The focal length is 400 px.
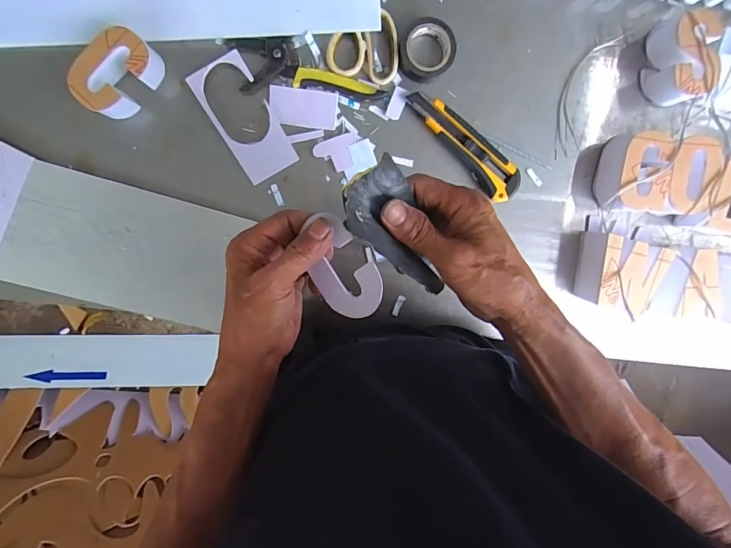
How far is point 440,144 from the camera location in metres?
0.456

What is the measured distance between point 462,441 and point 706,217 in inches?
16.17

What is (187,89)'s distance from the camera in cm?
42.9

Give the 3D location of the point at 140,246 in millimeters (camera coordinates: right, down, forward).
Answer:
(-253, -32, 446)

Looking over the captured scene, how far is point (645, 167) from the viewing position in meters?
0.444

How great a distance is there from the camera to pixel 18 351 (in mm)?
1164

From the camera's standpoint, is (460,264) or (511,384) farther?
(511,384)

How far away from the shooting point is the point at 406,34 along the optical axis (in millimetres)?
423

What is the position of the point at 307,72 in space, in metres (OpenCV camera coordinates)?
(-0.062, -0.216, 0.426)

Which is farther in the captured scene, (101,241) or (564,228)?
(564,228)

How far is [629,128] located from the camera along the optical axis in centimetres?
47.7

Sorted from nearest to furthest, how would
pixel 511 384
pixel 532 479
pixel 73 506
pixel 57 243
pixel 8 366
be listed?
pixel 532 479, pixel 511 384, pixel 57 243, pixel 73 506, pixel 8 366

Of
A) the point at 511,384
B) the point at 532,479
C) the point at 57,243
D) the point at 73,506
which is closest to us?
the point at 532,479

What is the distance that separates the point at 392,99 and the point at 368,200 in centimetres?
22.3

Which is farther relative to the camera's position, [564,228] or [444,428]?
[564,228]

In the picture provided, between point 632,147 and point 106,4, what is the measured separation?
58.1cm

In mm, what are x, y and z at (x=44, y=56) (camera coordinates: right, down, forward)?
(-325, -220, 400)

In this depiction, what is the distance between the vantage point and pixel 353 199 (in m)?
0.261

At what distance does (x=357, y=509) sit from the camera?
0.809ft

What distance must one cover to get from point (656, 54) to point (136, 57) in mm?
557

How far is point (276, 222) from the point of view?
12.00 inches

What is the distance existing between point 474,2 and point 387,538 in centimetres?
51.2

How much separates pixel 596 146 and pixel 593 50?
10.6cm
